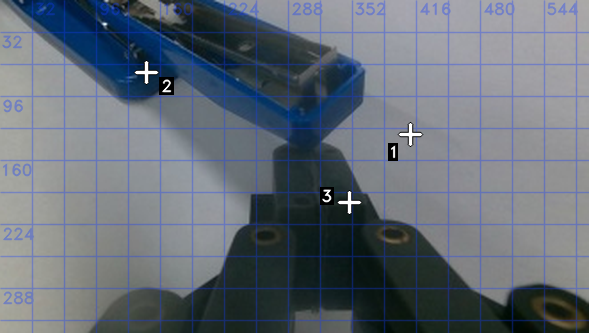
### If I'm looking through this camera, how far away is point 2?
about 14.6 cm

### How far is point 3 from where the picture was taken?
about 8.0 cm

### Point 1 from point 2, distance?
about 10.2 cm

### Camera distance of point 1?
about 14.2 cm

